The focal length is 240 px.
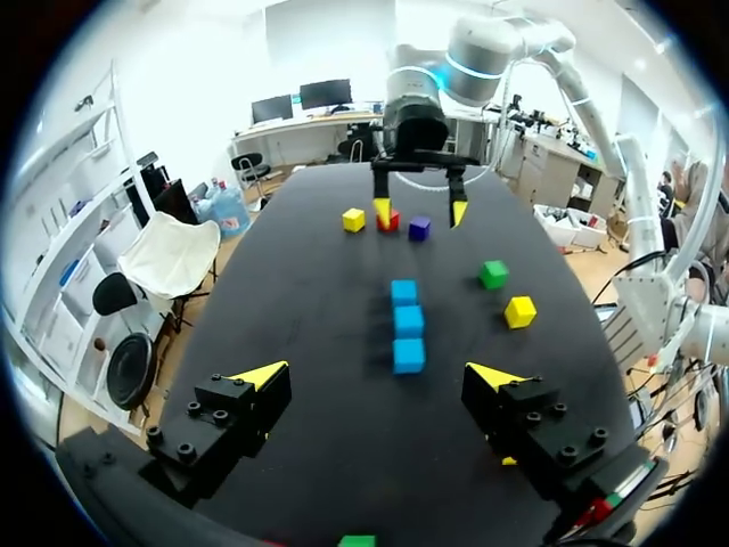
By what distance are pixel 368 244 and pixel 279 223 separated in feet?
0.721

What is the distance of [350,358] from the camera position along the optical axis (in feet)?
0.913

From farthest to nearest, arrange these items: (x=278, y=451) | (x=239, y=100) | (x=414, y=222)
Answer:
(x=239, y=100), (x=414, y=222), (x=278, y=451)

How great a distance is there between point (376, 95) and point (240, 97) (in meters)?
1.811

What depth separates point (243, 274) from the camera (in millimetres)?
388

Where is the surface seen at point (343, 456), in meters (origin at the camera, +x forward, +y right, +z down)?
(0.197, -0.033, 0.183)

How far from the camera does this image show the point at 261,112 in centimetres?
236.4

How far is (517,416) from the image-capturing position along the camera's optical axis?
61mm

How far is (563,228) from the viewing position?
57.97 inches

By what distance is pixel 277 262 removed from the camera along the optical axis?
1.325ft

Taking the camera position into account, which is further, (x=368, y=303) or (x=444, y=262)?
(x=444, y=262)

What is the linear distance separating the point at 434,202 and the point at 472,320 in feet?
1.073

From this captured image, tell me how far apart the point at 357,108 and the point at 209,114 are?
5.688 feet

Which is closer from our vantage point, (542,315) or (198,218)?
(542,315)

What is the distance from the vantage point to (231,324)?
31.4 cm

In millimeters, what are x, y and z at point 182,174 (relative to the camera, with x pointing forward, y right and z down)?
(1584, -1853, -999)

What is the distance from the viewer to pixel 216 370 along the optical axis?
0.259 m

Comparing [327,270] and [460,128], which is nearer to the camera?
[327,270]

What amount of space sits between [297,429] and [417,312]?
19.7 cm

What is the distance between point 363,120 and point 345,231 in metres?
2.131

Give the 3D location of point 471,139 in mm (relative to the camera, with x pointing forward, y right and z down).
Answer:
(2451, 1188, -1732)

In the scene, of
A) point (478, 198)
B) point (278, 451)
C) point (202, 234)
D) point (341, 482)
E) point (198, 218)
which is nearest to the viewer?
point (341, 482)

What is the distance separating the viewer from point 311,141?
2.779 meters
